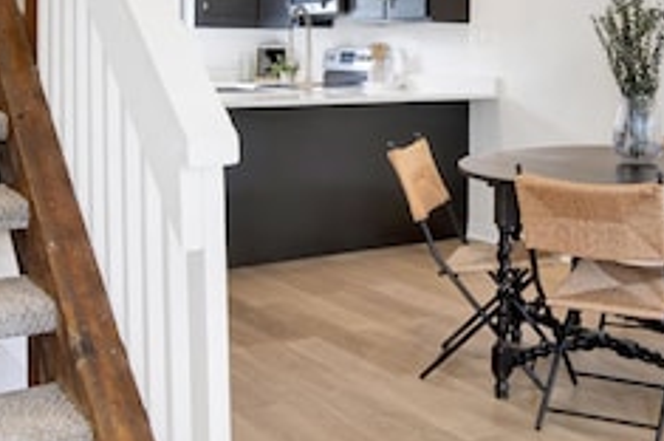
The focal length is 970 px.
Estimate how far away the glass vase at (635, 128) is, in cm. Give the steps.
Edges: (635, 96), (635, 160)
Real size ≈ 22.9 cm
Apparent size = 160 - 96 = 64 px
Distance = focal length × real size / apparent size = 970 × 22.9 / 64 = 347.1 cm
